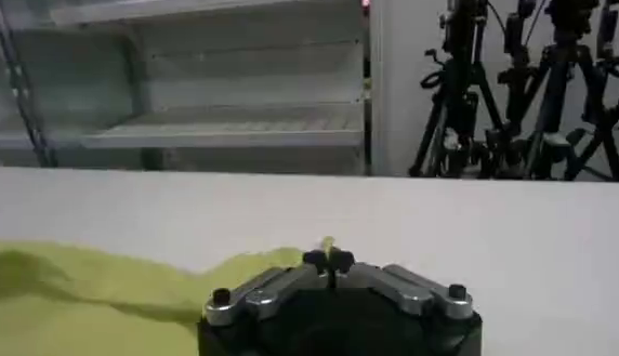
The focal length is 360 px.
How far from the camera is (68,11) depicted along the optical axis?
1.027m

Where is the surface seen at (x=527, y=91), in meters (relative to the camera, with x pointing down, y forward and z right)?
(-0.237, 0.962, 0.599)

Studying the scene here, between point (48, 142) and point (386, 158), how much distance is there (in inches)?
44.97

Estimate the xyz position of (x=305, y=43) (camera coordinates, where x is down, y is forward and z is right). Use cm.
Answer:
(-46.5, 125.0, -1.2)

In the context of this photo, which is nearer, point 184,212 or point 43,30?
point 184,212

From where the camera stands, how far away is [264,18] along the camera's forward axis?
1250mm

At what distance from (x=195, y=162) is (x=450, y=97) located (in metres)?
1.010

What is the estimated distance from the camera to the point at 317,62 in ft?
4.138

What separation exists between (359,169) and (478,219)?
97.4cm

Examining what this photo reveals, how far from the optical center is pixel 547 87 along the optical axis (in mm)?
940

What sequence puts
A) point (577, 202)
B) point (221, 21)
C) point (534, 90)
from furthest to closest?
1. point (221, 21)
2. point (534, 90)
3. point (577, 202)

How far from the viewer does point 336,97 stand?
1.291m

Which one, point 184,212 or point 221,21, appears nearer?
point 184,212

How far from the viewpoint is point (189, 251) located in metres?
0.344

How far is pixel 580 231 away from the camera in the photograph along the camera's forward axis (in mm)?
316

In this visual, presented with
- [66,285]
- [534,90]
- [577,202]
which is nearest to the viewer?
[66,285]

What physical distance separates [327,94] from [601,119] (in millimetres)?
834

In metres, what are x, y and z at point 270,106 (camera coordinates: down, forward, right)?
(-0.259, 1.311, -0.142)

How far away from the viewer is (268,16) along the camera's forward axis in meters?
1.244

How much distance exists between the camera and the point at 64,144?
111.5 centimetres

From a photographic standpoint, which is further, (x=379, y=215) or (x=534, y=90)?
(x=534, y=90)

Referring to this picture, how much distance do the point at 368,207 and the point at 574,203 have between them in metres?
0.214

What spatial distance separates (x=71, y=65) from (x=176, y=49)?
0.353 m
